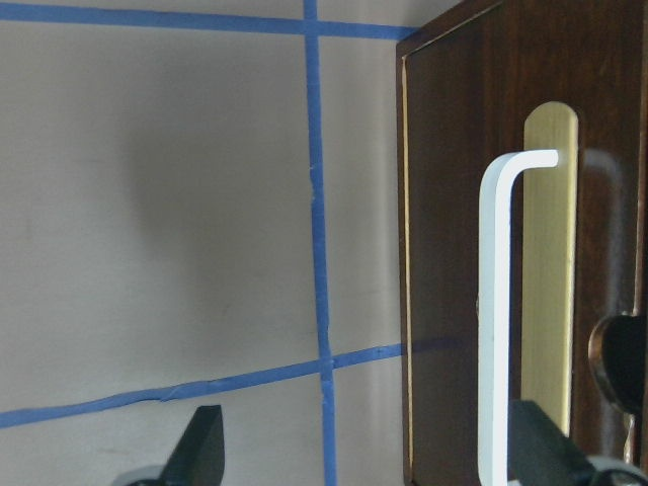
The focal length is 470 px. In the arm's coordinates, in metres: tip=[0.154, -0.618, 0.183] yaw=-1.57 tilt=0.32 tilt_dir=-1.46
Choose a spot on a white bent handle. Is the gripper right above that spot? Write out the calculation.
White bent handle: at (498, 179)
Where the gripper would land: (266, 307)
Gap right in the image ≈ 0.072 m
Gap up in the image ≈ 0.080 m
Image right, in the arm's axes = (cos(yaw), sin(yaw)) = (cos(-1.57), sin(-1.57)) = (0.001, -1.000)
Image up, in the arm's axes = (-sin(yaw), cos(yaw)) = (1.000, 0.001)
Move = gap right × image right + gap up × image up = 0.072 × (0.001, -1.000) + 0.080 × (1.000, 0.001) = (0.080, -0.072) m
New position = tip + move = (0.154, -0.618) + (0.080, -0.072) = (0.234, -0.690) m
Length of the move = √(0.080² + (-0.072)²) = 0.108 m
Lined up (within 0.02 m)? 0.108 ≥ 0.02, so no
